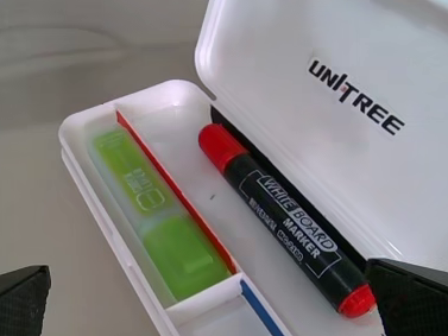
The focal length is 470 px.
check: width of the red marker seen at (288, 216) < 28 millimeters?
yes
